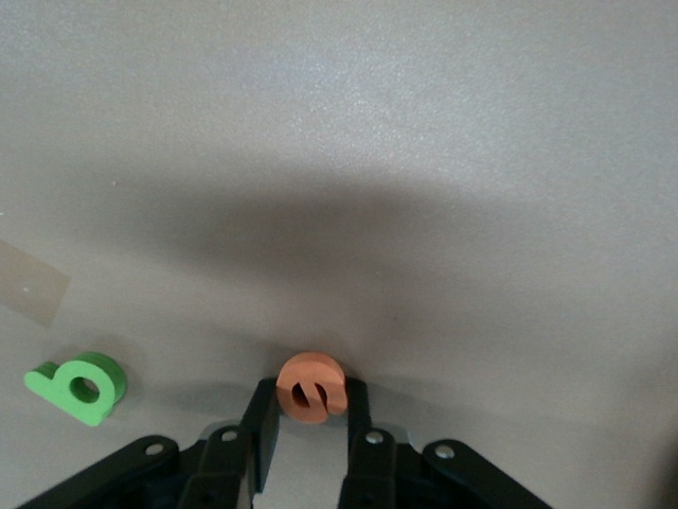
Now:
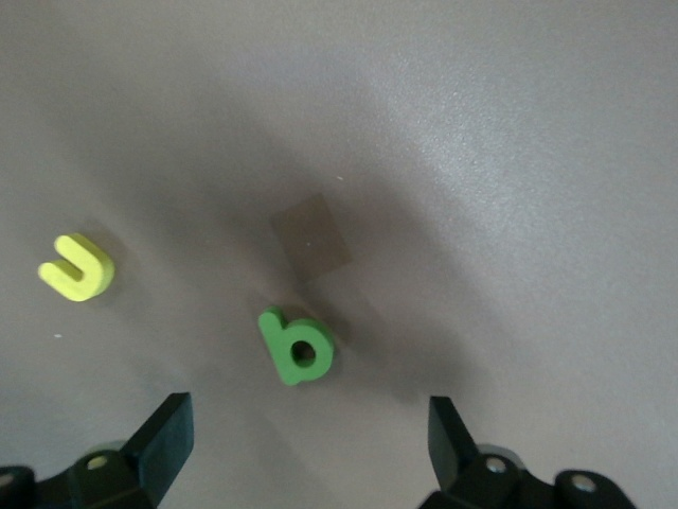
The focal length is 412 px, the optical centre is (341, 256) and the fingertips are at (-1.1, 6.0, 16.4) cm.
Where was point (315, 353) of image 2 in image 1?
[93, 382]
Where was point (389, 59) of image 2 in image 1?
out of view
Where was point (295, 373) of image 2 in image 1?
[92, 411]
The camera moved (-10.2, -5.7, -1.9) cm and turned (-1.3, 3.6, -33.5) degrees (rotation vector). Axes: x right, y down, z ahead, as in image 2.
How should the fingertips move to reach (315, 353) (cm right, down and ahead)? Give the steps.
Same point in image 1: (93, 382)
Lens distortion: small
Corrected for the turn = (93, 382) rotated by (1.3, -3.6, 33.5) degrees = (31, 206)
Disparity in x = 31 - 315 = -284 px
Pixels from centre = 31 - 341 = -310 px
Depth = (focal length * move right - pixels from centre * move ahead) / disparity = (412 * (-10.2) - (-310) * (-1.9)) / (-284) = (-4202.4 - 589) / (-284) = -4791.4 / (-284) = 16.9 cm
Right of the camera = (x - centre x) * depth / focal length = (315 - 341) * 16.9 / 412 = -1.1 cm
Down from the camera = (y - centre y) * depth / focal length = (353 - 256) * 16.9 / 412 = 4.0 cm
From the fingertips = (right, down, depth) - fingertips = (-1.1, 4.0, 16.9) - (-1.1, 6.0, 16.4) = (0.0, -2.0, 0.5) cm
Would closing now pinch that exact spot? no
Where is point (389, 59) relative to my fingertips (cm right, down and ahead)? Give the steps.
Same point in image 1: out of view, so can't triangulate
Depth by eye: about 14.9 cm
Right of the camera = (x - centre x) * depth / focal length = (389 - 341) * 14.9 / 412 = 1.7 cm
Down from the camera = (y - centre y) * depth / focal length = (59 - 256) * 14.9 / 412 = -7.1 cm
From the fingertips = (right, down, depth) - fingertips = (1.7, -7.1, 14.9) - (-1.1, 6.0, 16.4) = (2.8, -13.1, -1.5) cm
Would closing now pinch that exact spot? no
